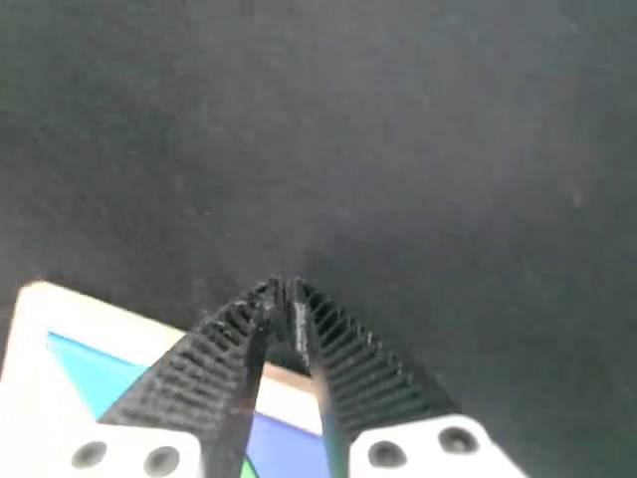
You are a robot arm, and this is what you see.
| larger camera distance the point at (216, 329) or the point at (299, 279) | point at (299, 279) |
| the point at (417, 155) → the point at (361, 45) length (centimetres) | 4 |
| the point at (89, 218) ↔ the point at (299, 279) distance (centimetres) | 7 |
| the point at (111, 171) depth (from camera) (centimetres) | 14 |
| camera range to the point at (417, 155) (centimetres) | 13 |
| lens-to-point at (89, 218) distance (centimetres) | 14 |
